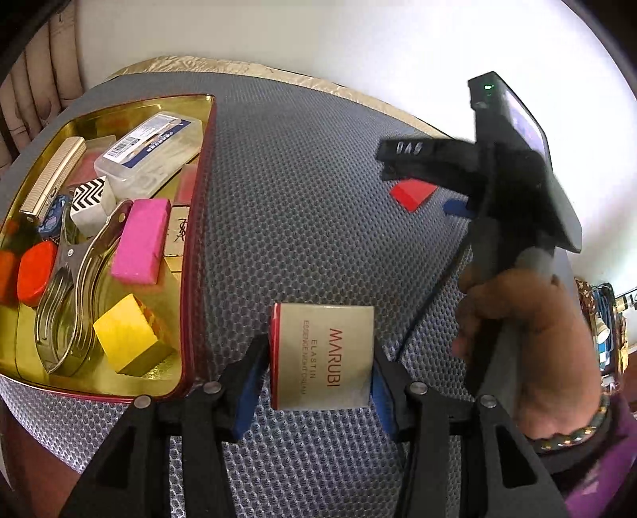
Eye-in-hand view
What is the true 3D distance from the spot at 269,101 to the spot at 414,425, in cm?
Around 34.2 centimetres.
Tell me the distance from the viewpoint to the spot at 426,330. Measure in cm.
Around 17.0 centimetres.
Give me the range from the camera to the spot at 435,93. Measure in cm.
Around 33.6 centimetres.
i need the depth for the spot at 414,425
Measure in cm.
Around 5.8 centimetres.
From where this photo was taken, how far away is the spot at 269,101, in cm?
Around 25.5 centimetres.
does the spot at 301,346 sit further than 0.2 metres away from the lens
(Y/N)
N.
